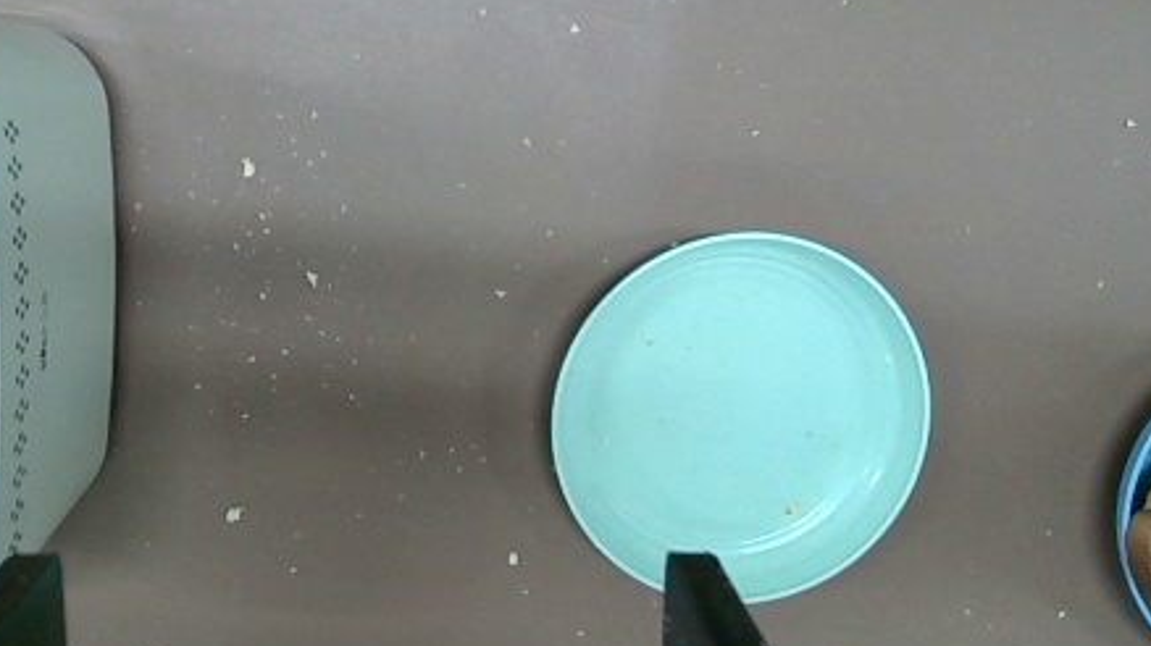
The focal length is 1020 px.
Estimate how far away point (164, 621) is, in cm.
54.8
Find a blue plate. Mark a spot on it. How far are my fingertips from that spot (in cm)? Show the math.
Where the fingertips would meet: pixel (367, 575), depth ≈ 16.4 cm
Blue plate: pixel (742, 413), depth ≈ 54.3 cm
Forward = object depth − fingertip depth = 54.3 − 16.4 = 37.9 cm
Right of the fingertips ≈ 17.6 cm
Down from the fingertips ≈ 5.7 cm
Straight-line distance = √(forward² + right² + down²) = √(37.9² + 17.6² + 5.7²) = 42.2 cm
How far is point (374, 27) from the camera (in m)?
0.519
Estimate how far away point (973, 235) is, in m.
0.543
